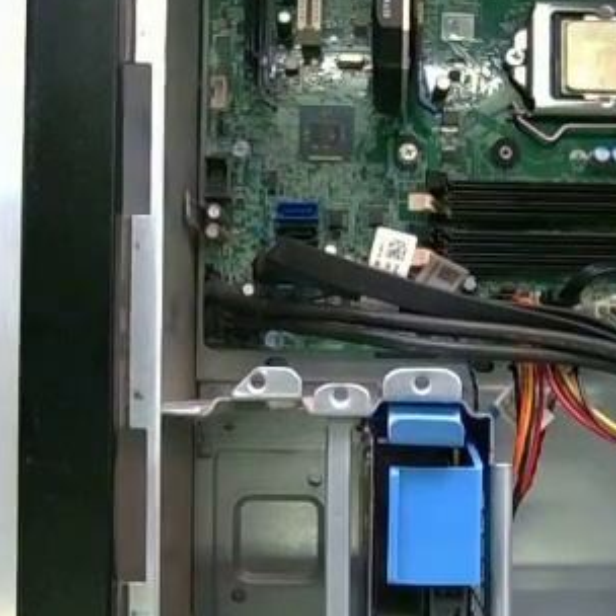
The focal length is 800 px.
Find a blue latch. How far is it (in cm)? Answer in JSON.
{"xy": [434, 503], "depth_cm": 17.3}
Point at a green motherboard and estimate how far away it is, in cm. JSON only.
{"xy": [304, 144], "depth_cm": 31.8}
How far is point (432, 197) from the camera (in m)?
0.302
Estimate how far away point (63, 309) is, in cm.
15.9
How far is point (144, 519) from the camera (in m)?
0.167
